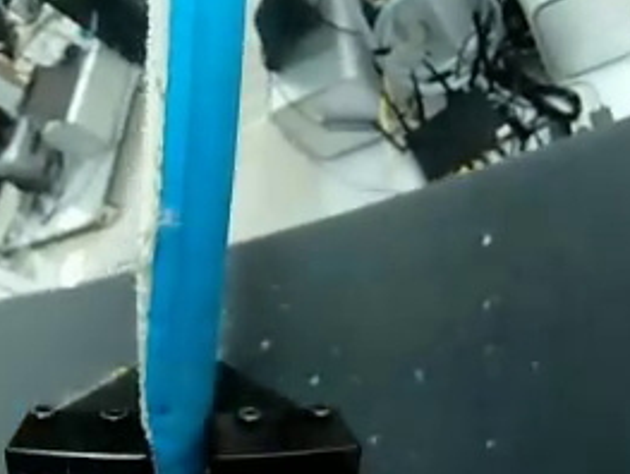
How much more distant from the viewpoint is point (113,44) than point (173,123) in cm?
About 196.4 centimetres.

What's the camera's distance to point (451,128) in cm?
Somewhere near 99.5 centimetres.

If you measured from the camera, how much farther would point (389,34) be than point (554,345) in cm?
Close to 69.2 centimetres.

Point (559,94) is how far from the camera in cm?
Roughly 87.6 centimetres.

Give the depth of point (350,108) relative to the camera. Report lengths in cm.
Point (350,108) sits about 100.8 centimetres away.

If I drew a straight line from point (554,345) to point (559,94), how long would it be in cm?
About 84.5 centimetres.

